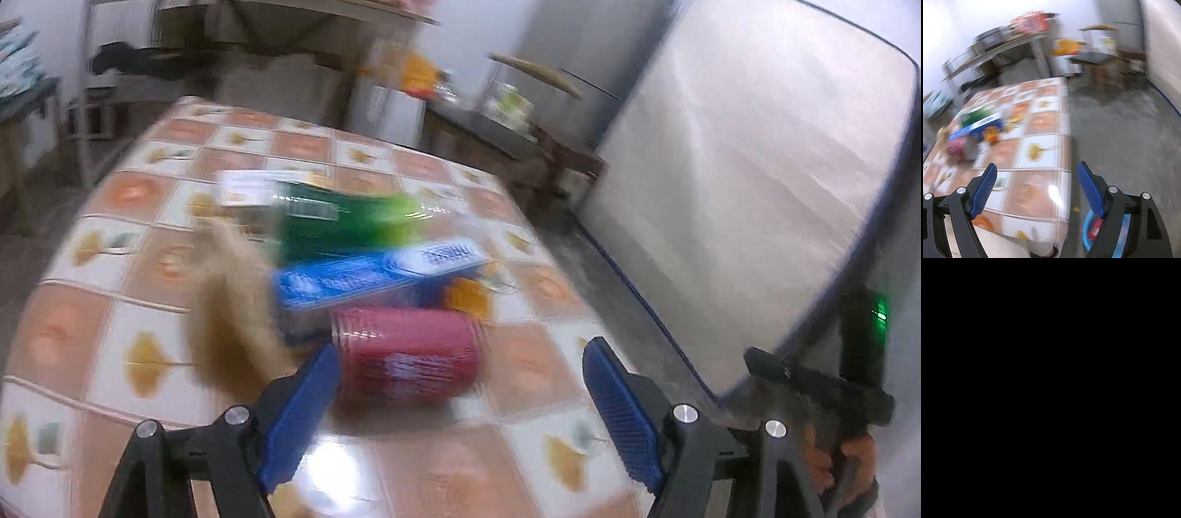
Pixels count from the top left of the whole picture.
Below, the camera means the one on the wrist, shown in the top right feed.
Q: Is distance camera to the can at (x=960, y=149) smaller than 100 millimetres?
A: No
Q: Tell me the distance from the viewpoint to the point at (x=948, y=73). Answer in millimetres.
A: Maybe 1004 millimetres.
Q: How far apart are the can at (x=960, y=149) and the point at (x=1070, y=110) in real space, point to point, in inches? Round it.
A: Approximately 40 inches.
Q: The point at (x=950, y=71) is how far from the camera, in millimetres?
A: Maybe 1010 millimetres.
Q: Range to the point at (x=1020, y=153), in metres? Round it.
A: Maybe 0.27 metres.
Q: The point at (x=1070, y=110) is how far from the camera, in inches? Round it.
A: About 46 inches.
